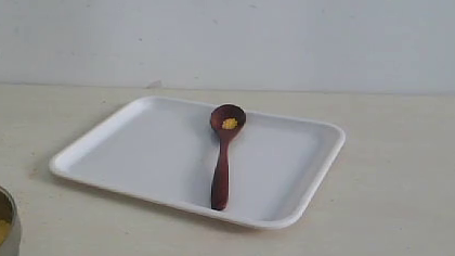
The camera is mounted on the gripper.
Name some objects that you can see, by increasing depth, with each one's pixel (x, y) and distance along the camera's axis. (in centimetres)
1. white tray: [156, 150], 56.4 cm
2. brown wooden spoon: [226, 120], 58.9 cm

